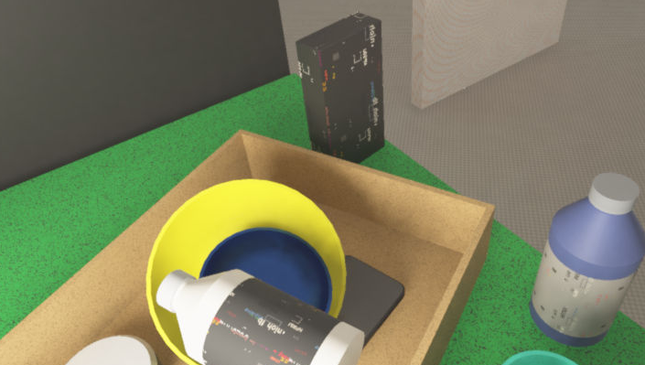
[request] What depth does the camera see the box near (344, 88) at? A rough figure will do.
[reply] 22 inches
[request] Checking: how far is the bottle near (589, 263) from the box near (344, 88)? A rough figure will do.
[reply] 12 inches
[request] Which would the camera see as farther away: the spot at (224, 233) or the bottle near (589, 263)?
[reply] The spot at (224, 233)
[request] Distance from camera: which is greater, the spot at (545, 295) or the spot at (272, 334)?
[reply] The spot at (545, 295)
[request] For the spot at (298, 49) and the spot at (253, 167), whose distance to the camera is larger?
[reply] The spot at (253, 167)
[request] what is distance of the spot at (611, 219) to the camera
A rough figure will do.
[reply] 14 inches
